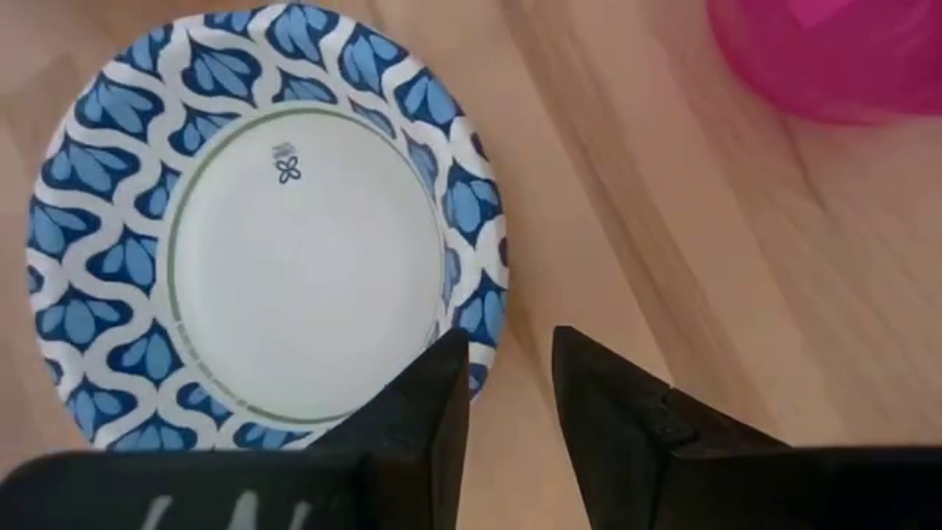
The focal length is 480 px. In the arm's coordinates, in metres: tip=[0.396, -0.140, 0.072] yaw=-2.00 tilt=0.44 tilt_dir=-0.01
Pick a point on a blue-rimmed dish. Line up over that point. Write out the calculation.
Blue-rimmed dish: at (265, 228)
Spot straight below the gripper: (539, 328)
Gap right in the image ≈ -0.116 m
Gap up in the image ≈ 0.042 m
Image right, in the arm's axes = (cos(yaw), sin(yaw)) = (cos(-2.00), sin(-2.00)) = (-0.416, -0.909)
Image up, in the arm's axes = (-sin(yaw), cos(yaw)) = (0.909, -0.416)
Move = gap right * image right + gap up * image up = -0.116 * (-0.416, -0.909) + 0.042 * (0.909, -0.416) = (0.086, 0.088) m
Target = tip + move = (0.396, -0.140) + (0.086, 0.088) = (0.482, -0.052) m
Distance to move = sqrt(0.086^2 + 0.088^2) = 0.123 m
Already lined up (within 0.02 m)? 0.123 >= 0.02, so no
